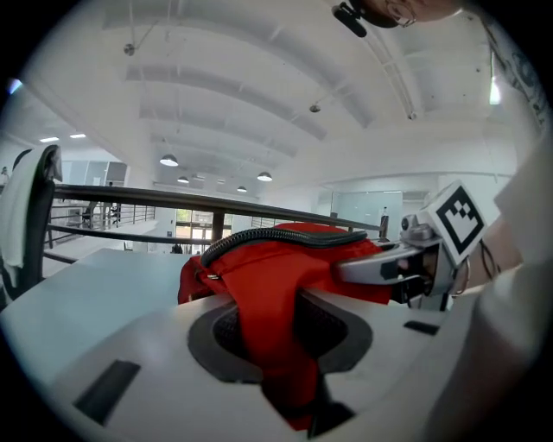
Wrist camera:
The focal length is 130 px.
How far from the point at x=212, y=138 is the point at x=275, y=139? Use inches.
I get 89.5in.
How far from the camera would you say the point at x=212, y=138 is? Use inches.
Maybe 155.4in.
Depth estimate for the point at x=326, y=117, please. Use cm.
Approximately 281.2cm.
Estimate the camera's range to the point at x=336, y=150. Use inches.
138.2in from the camera.
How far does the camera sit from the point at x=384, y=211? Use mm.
The camera is 2348mm from the point at x=384, y=211.
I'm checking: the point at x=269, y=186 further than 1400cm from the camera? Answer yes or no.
No.
